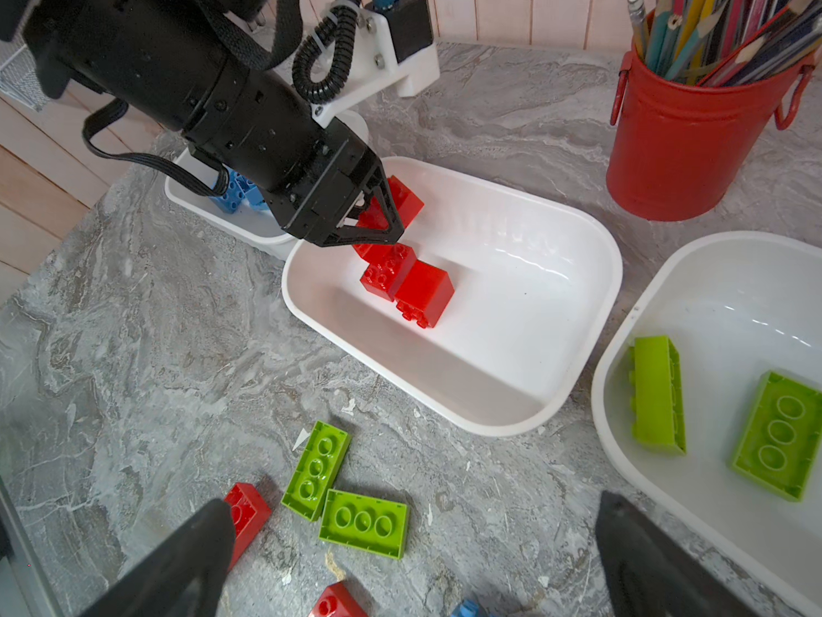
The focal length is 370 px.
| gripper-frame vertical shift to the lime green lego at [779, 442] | down by 0.08 m |
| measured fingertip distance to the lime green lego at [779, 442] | 0.25 m |
